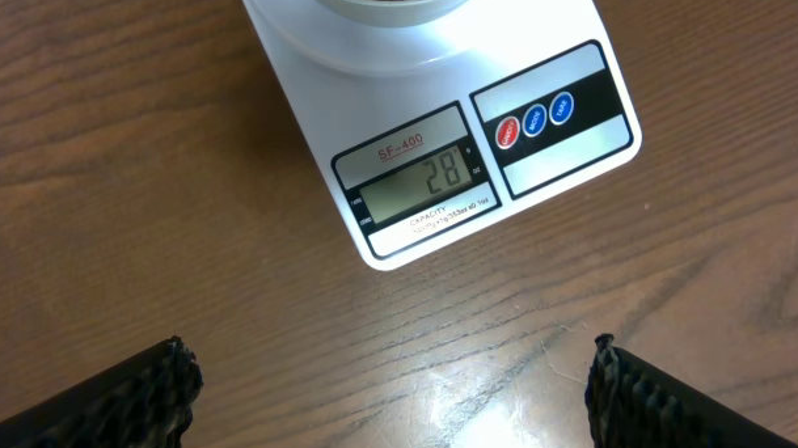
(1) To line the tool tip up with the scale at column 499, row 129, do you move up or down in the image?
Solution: up
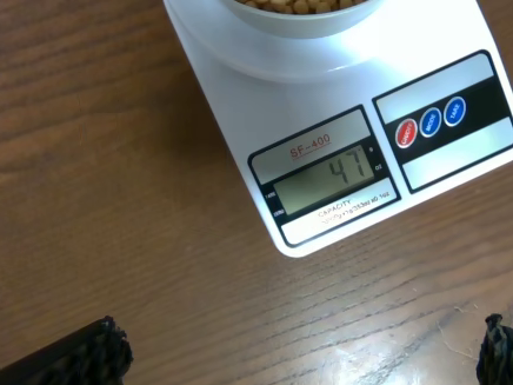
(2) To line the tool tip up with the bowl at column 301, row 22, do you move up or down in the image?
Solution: up
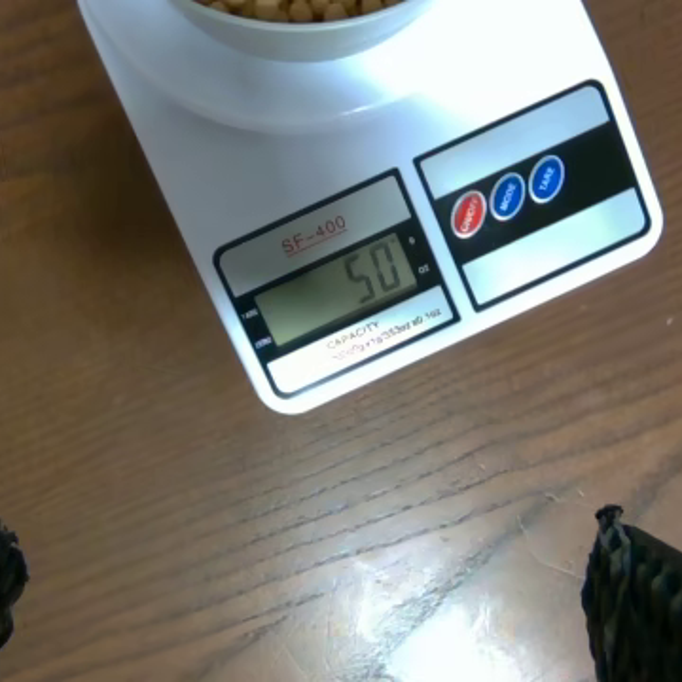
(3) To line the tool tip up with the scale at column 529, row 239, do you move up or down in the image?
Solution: up
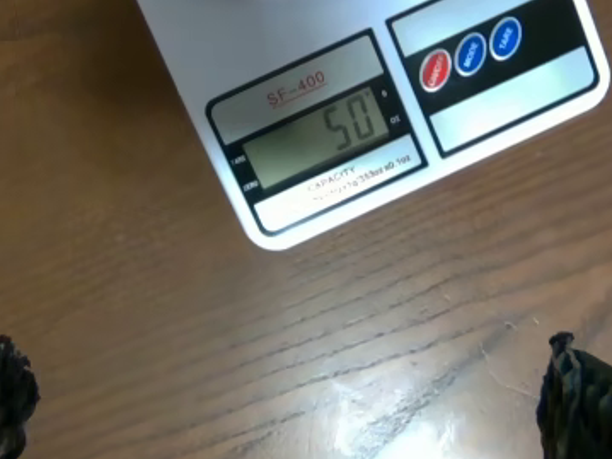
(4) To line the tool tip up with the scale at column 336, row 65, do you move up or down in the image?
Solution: up
